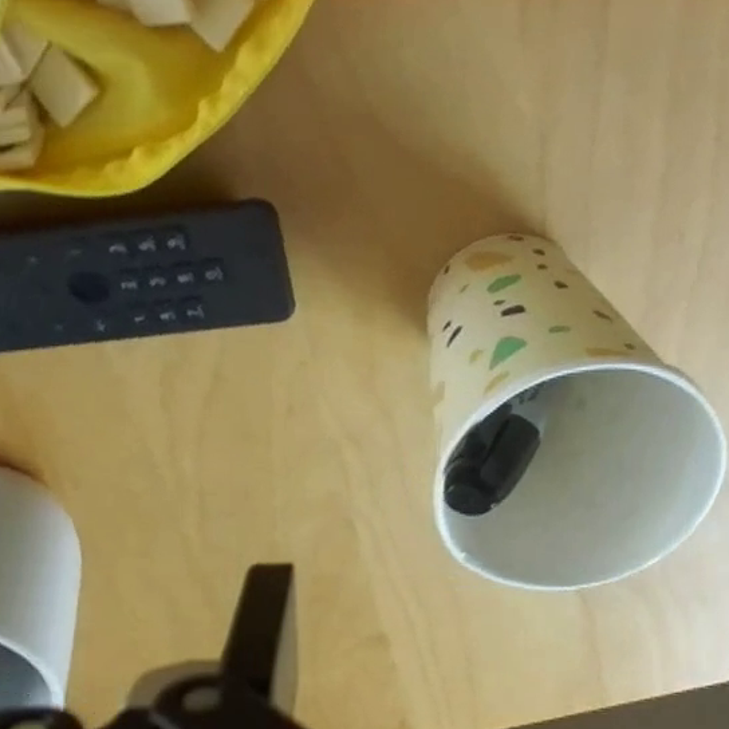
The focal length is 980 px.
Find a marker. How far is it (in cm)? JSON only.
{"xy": [493, 460], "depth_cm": 27.2}
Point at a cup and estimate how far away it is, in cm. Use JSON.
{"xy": [516, 316], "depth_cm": 29.7}
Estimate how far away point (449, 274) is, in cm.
35.0
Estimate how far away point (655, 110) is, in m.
0.334
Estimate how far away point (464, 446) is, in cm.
27.7
